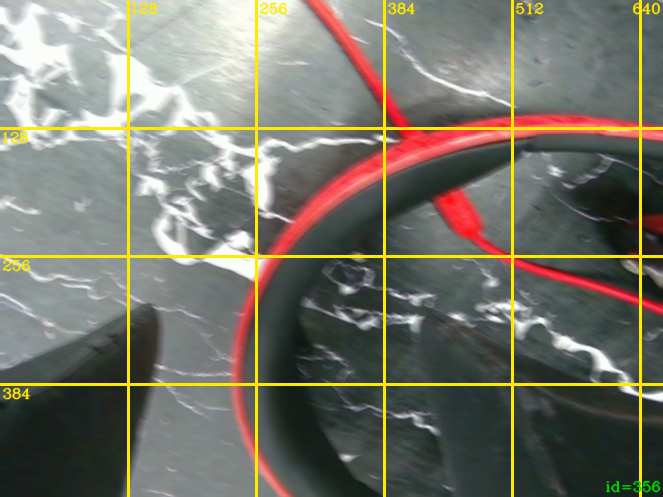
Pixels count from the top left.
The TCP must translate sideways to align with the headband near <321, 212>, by 10 mm right.
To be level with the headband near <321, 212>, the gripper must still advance 8 mm.
